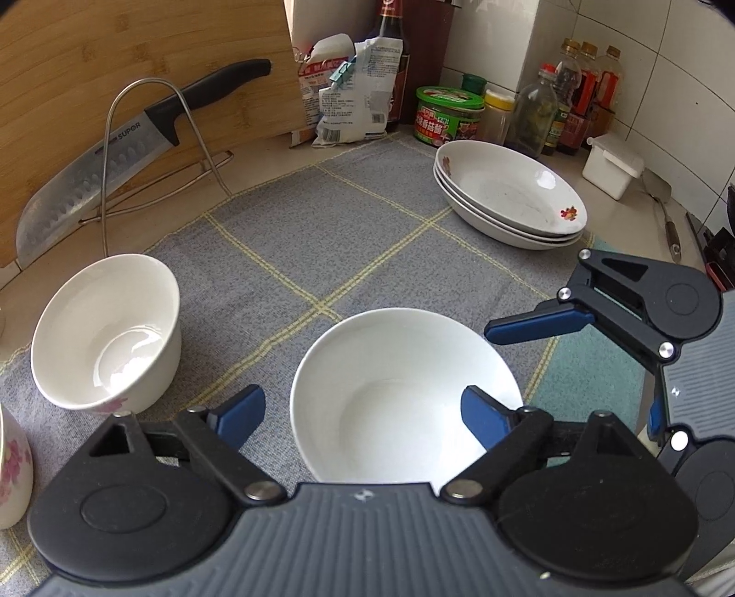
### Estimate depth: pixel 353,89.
around 38.3 cm

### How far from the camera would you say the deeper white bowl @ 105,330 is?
around 19.5 cm

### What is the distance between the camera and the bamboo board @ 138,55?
around 19.2 cm

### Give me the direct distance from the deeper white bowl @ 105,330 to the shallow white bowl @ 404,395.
around 21.0 cm

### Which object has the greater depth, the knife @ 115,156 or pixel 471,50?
pixel 471,50

